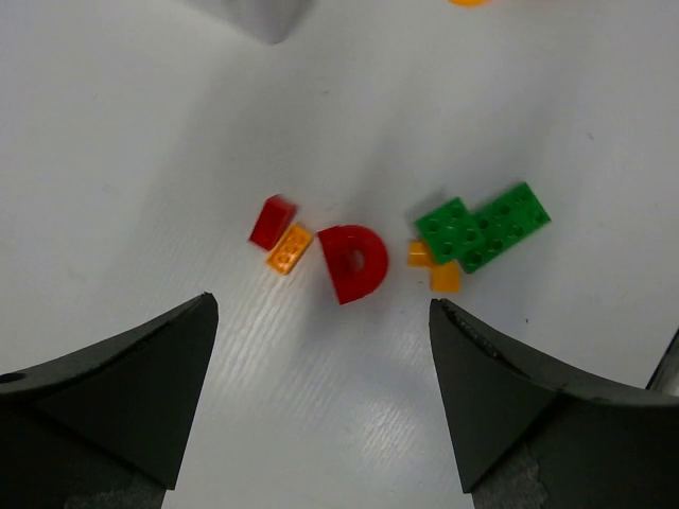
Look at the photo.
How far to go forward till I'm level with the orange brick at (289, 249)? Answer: 0.096 metres along the approach axis.
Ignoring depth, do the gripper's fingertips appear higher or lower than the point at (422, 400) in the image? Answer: The gripper's fingertips are higher in the image.
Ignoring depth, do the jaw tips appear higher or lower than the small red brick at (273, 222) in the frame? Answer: The jaw tips are lower in the frame.
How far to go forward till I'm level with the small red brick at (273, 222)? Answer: 0.107 metres along the approach axis.
